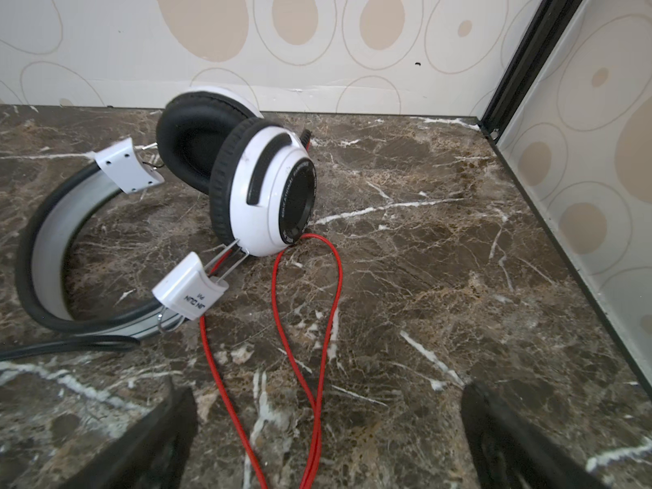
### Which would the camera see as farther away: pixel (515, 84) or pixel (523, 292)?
pixel (515, 84)

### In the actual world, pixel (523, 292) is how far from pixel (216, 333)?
approx. 264 millimeters

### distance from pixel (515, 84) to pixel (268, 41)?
approx. 350 millimeters

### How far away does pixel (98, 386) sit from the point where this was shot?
approx. 190 millimeters

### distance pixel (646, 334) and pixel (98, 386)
approx. 469 millimeters

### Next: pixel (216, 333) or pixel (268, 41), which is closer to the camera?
pixel (216, 333)

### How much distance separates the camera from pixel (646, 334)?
approx. 258 millimeters

